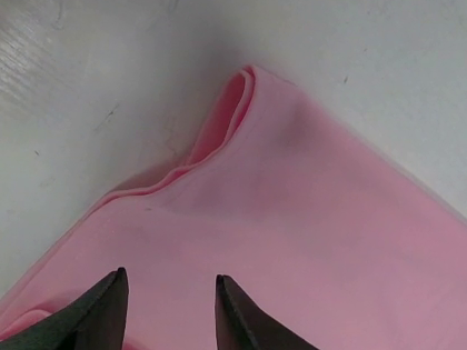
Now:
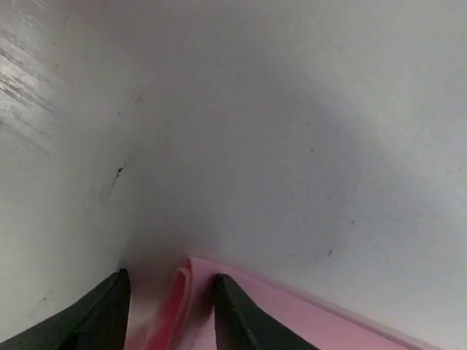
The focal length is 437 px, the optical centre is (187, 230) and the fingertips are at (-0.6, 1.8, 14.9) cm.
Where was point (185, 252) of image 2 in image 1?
[248, 58]
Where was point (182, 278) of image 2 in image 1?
[241, 80]
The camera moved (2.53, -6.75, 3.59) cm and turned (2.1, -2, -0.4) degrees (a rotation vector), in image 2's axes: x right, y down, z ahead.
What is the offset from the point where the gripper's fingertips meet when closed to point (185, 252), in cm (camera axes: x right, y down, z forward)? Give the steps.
In image 1: (248, 58)
Lens distortion: small
With the camera's turn undone = (248, 58) rotated by (-2.1, 2, 0.4) degrees = (264, 76)
Disparity in y = 76 − 252 = -176 px
Pixels from centre = 76 − 230 = -154 px
Depth = (focal length × move down − pixels from centre × move ahead) ÷ disparity = (437 × (-6.75) − (-154) × 3.59) ÷ (-176) = (-2949.75 − (-552.86)) ÷ (-176) = -2396.89 ÷ (-176) = 13.6 cm
Right of the camera = (x − centre x) × depth ÷ focal length = (185 − 187) × 13.6 ÷ 437 = -0.1 cm
Down from the camera = (y − centre y) × depth ÷ focal length = (252 − 230) × 13.6 ÷ 437 = 0.7 cm
Offset = (right, down, depth) − fingertips = (-0.1, 0.7, 13.6) − (-0.6, 1.8, 14.9) = (0.5, -1.1, -1.3) cm
Between the fingers? maybe
